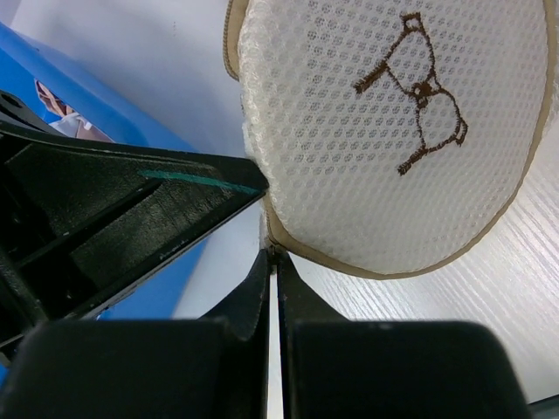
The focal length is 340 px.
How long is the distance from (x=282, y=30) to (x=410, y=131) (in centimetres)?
6.1

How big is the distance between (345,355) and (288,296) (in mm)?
64

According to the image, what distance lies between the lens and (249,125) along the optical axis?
114 mm

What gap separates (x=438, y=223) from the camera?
150mm

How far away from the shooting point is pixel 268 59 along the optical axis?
0.10 meters

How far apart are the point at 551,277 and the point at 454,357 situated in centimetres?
22.6

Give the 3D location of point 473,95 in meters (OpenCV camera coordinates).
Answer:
(0.080, -0.047, 0.137)

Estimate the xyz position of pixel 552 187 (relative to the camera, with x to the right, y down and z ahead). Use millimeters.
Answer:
(163, -14, 200)

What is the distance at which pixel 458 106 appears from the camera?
5.34 inches

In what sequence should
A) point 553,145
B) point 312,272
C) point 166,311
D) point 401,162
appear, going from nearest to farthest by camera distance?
point 401,162
point 553,145
point 312,272
point 166,311

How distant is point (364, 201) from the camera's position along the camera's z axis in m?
0.13

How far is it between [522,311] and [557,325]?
1.8cm

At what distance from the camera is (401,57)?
0.398 ft

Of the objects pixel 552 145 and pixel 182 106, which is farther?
pixel 182 106

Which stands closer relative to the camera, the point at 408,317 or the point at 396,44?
the point at 396,44

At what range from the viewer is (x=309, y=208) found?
12.4 centimetres

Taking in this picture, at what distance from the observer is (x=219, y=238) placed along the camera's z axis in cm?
32.7
